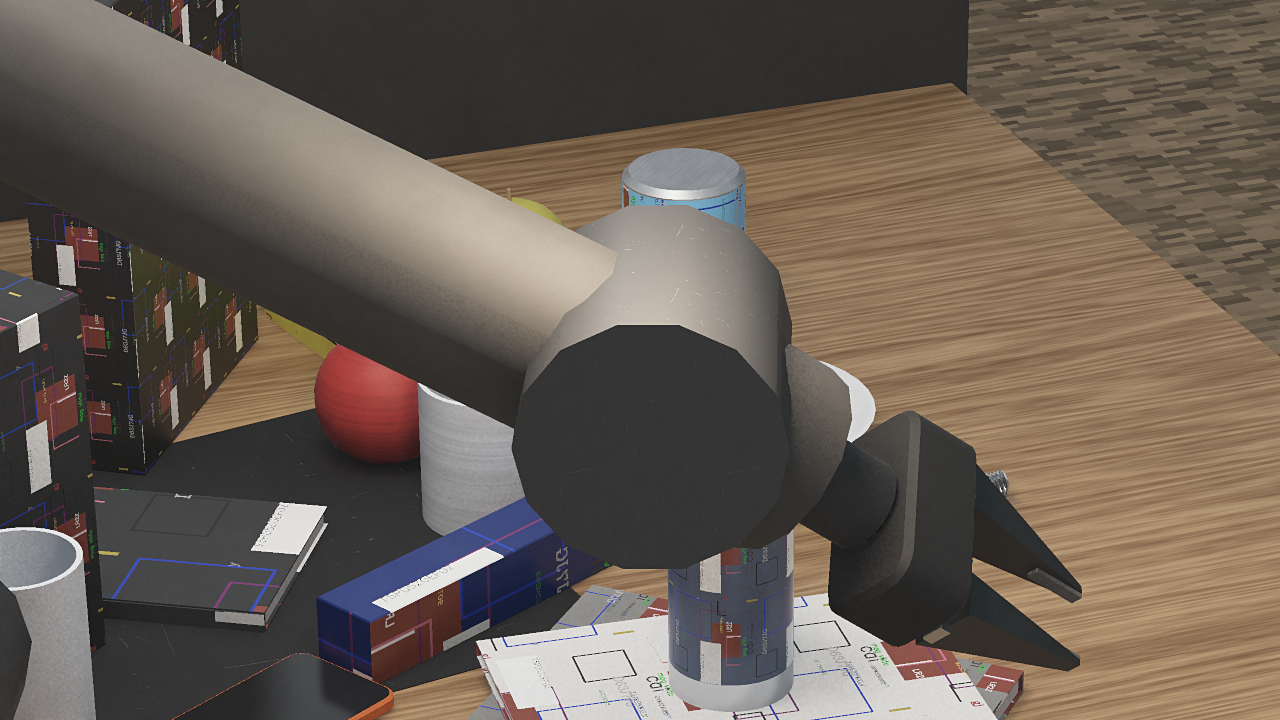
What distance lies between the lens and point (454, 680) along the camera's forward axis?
6.818 feet

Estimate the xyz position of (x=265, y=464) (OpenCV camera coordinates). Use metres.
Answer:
(-0.213, 0.060, 2.303)

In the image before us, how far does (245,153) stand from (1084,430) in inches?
32.99

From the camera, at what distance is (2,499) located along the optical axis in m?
2.019

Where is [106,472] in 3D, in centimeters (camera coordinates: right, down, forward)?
(-30.3, 6.4, 229.6)

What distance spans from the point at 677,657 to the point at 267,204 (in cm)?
47.7

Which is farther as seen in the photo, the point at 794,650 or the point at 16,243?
the point at 16,243

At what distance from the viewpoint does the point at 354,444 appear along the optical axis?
7.455ft

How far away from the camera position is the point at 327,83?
8.743ft

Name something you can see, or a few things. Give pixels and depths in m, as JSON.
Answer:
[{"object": "box", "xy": [447, 592], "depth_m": 2.092}]

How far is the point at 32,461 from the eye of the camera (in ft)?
6.663

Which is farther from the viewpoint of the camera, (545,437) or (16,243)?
(16,243)

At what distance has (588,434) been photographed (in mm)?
1594

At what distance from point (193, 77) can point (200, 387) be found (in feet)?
2.474

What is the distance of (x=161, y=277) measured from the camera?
228.3cm

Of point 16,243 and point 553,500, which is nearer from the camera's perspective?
point 553,500

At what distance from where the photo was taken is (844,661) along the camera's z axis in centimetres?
204.6

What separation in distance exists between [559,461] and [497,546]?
53.2cm
